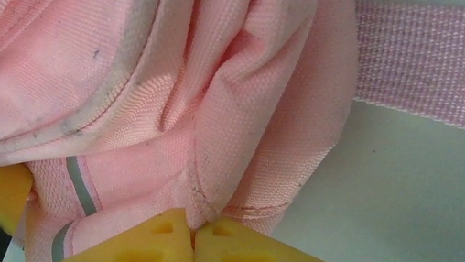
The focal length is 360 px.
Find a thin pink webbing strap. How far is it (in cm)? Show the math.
Position in the image: (421, 78)
Opposite edges: (417, 114), (425, 5)
Size in the image = sqrt((425 - 417)^2 + (114 - 5)^2) = 109 px
Real size ≈ 2.5 cm
Depth = focal length * real size / size in the image = 360 * 2.5 / 109 = 8.3 cm
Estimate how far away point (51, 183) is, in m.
0.12
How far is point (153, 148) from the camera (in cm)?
9.7
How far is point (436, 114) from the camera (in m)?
0.08
